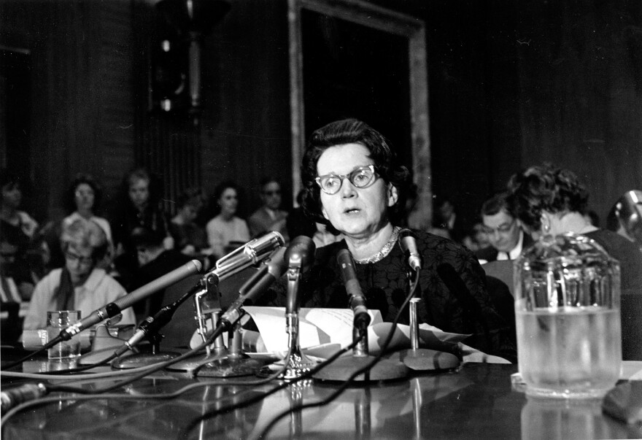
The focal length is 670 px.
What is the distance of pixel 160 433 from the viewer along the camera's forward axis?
763mm

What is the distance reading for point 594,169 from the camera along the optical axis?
3.90 m

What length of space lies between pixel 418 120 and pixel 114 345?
3246 mm

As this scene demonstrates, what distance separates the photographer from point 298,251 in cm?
104

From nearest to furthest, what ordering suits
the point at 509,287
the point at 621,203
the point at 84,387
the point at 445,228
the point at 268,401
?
the point at 268,401, the point at 84,387, the point at 509,287, the point at 621,203, the point at 445,228

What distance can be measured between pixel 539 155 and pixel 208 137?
2.08 m

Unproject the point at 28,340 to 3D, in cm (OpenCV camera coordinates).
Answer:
(-72, 30, 165)

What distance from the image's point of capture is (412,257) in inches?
43.7

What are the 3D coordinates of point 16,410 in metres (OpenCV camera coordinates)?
(-0.38, 0.24, 0.82)

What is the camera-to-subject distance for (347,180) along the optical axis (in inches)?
70.1

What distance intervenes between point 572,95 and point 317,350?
3.33 meters

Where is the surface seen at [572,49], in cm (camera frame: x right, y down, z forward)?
(147, -100, 389)

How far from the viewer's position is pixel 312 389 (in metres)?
1.00

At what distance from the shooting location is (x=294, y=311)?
105 centimetres

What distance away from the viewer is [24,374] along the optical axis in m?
1.12

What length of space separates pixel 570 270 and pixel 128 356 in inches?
33.2

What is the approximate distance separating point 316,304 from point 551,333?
115 centimetres

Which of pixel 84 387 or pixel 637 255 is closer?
pixel 84 387

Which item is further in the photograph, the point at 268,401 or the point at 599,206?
the point at 599,206

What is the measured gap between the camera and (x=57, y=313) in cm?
150

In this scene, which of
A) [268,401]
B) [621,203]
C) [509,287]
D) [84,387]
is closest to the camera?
[268,401]

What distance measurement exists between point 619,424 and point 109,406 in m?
0.65

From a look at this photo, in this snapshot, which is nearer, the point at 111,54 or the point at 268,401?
the point at 268,401
